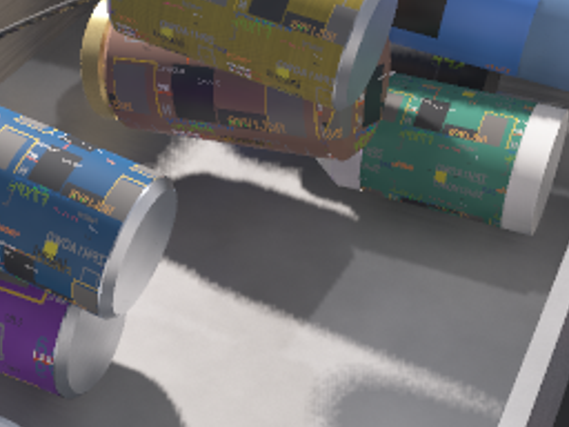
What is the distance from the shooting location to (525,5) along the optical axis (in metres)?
0.644

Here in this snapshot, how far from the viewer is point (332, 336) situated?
0.603 meters

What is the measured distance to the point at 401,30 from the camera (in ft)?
2.212

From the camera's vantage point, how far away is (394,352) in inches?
23.54

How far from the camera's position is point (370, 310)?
0.623 metres

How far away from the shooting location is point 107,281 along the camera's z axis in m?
0.467

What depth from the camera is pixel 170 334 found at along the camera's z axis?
594mm
